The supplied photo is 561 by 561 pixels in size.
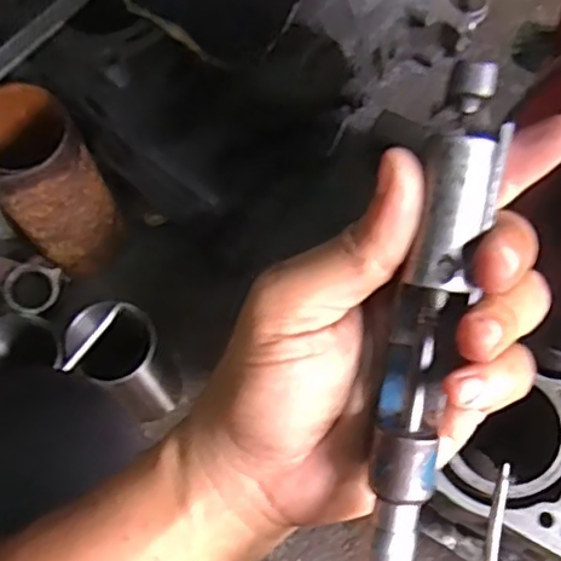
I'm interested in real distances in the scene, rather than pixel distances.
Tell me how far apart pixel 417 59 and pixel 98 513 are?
77.7 cm

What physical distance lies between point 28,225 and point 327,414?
0.567 meters

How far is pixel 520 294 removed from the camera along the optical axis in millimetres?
222

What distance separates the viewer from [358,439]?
239 millimetres

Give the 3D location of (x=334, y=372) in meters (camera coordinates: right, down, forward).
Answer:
(0.017, 0.029, 0.225)

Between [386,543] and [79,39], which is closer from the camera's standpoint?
[386,543]

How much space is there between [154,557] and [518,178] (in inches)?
6.89

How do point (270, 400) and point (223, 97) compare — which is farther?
point (223, 97)

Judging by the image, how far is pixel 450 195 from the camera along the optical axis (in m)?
0.208

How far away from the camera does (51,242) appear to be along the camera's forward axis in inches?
29.79

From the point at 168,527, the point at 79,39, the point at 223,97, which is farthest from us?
the point at 223,97

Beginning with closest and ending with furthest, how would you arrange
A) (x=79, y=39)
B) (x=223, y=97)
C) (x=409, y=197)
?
(x=409, y=197) → (x=79, y=39) → (x=223, y=97)

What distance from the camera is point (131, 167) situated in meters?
0.719

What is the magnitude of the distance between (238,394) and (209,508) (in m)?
0.047

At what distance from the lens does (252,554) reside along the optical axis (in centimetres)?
25.5

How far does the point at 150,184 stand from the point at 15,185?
12.3cm

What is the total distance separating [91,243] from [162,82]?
0.221m

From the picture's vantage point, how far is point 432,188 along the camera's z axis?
0.693 feet

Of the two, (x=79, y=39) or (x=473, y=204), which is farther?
(x=79, y=39)

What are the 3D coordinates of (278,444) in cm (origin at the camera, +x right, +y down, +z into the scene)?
(-0.1, 5.3, 22.6)

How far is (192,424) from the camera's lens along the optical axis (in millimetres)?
245

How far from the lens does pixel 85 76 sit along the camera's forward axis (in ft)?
2.045

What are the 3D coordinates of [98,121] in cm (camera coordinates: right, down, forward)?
(-15.9, -13.6, 68.0)
